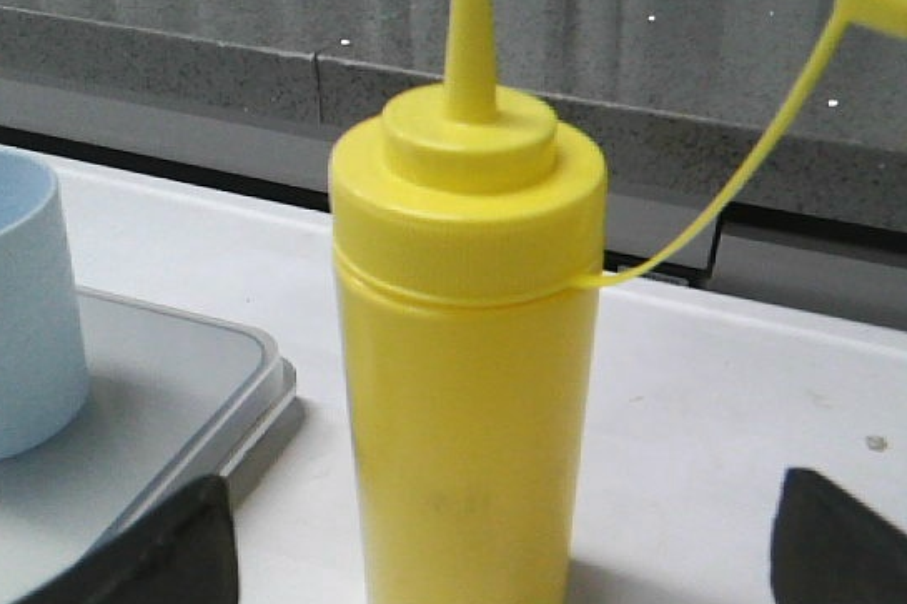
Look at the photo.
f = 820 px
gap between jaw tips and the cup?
Something like 19.9 cm.
